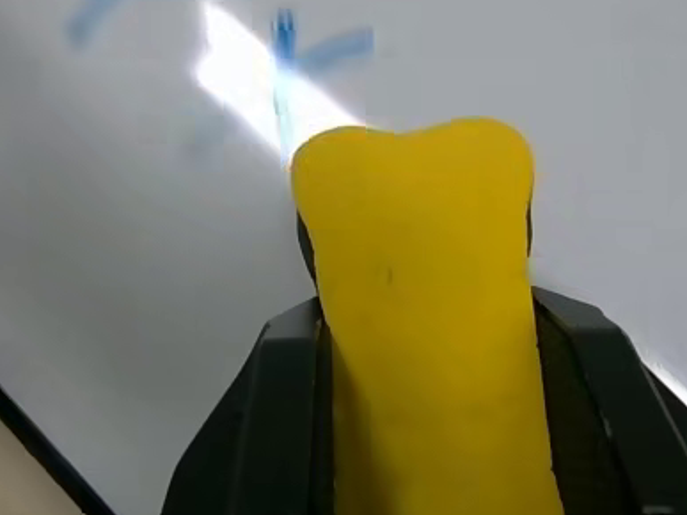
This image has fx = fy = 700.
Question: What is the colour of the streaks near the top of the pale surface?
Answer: Blue

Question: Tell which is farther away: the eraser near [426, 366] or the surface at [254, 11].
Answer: the surface at [254, 11]

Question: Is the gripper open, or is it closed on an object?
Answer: Closed on an object

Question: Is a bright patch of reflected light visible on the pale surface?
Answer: Yes

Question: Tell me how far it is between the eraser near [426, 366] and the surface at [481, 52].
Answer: about 10.0 centimetres

